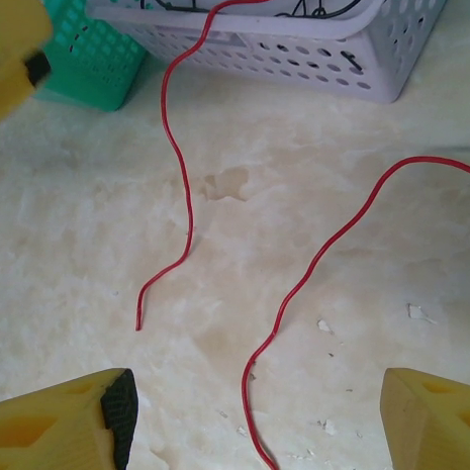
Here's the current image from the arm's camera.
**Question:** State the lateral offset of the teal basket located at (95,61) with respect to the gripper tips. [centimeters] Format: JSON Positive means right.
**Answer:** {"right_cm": -13.8}

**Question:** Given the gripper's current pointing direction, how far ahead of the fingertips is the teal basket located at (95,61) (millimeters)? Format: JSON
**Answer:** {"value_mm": 306}

